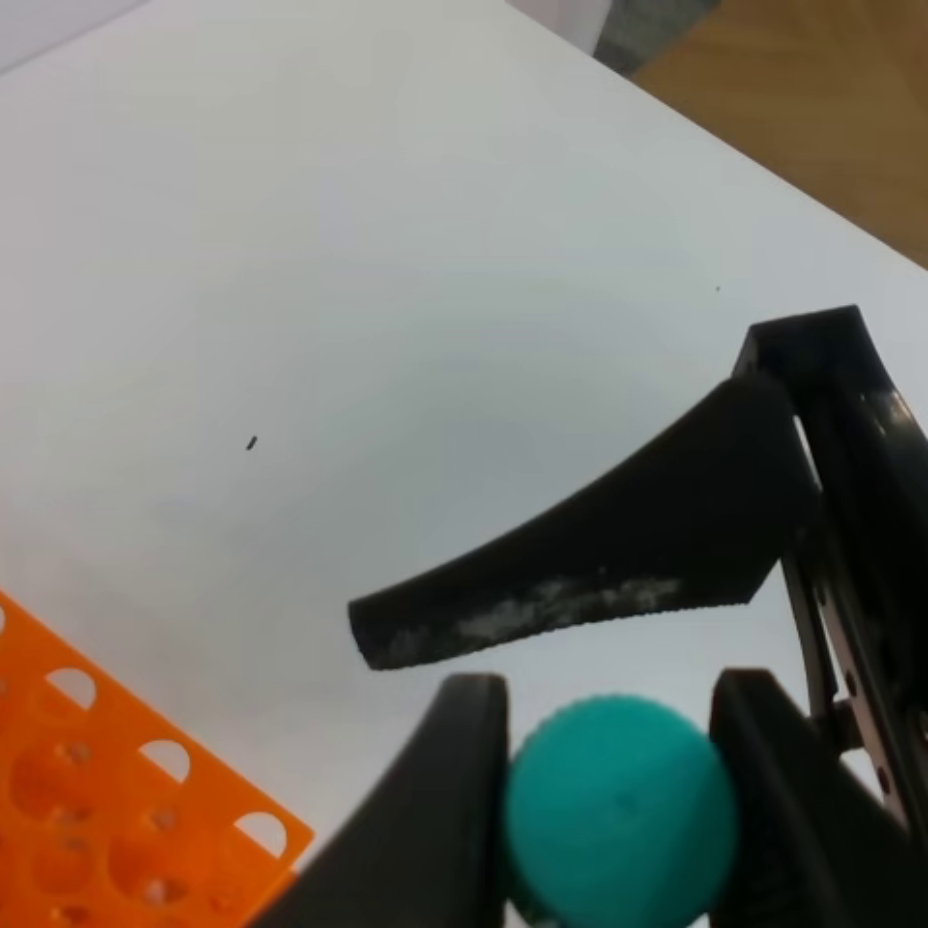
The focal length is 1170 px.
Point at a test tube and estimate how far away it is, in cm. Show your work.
Location: (621, 812)
Edges: (505, 811), (735, 811)
Span in the image = 735 - 505 = 230 px
Real span: about 1.9 cm
Depth = focal length * real span / span in the image = 1170 * 1.9 / 230 = 9.7 cm
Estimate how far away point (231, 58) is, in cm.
56.7
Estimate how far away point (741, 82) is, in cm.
138.6
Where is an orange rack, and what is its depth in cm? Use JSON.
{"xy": [62, 791], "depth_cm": 33.2}
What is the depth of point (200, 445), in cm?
44.1
